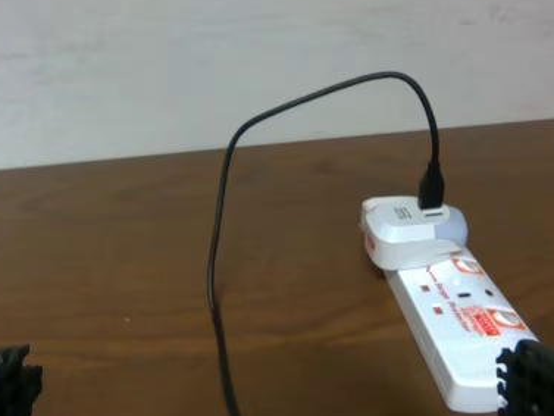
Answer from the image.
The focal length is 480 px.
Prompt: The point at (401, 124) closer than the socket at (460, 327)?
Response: no

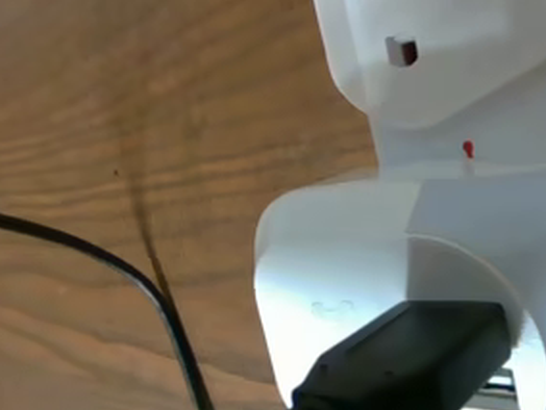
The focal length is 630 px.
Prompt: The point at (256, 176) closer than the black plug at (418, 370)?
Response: no

